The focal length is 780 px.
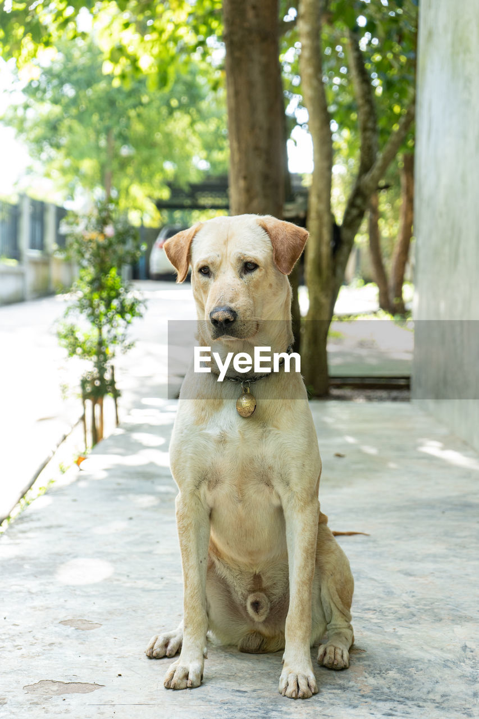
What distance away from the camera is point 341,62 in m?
13.2

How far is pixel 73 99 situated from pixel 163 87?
17561mm

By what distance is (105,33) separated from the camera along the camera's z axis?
11672 millimetres

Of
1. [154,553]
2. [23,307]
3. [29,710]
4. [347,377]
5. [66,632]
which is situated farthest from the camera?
[23,307]

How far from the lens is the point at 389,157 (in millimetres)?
9266

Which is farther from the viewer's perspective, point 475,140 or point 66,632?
point 475,140

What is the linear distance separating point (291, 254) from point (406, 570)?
1.86 metres

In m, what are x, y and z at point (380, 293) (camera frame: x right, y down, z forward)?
(3.58, -1.67, 19.88)

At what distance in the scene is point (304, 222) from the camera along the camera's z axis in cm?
909

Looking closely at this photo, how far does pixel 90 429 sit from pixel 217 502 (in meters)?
5.28

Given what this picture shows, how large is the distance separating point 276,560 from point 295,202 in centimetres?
693

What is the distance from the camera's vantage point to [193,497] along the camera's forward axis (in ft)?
8.82

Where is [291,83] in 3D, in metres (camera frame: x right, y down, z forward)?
(0.95, -5.06, 14.39)

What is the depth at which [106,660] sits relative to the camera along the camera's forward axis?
9.32ft

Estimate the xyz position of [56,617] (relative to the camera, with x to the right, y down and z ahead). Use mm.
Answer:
(-753, 1062, 3230)

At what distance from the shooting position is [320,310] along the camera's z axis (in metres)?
9.00

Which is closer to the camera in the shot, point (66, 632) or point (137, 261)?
point (66, 632)

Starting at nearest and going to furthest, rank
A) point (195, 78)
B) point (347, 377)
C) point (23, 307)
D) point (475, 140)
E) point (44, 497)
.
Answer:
point (44, 497) < point (475, 140) < point (347, 377) < point (23, 307) < point (195, 78)

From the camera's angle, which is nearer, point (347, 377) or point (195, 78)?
point (347, 377)

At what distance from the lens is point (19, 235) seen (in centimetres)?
2155

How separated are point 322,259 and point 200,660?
6652 millimetres

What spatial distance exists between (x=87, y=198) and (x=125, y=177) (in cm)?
666

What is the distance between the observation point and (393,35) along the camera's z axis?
11.5 metres
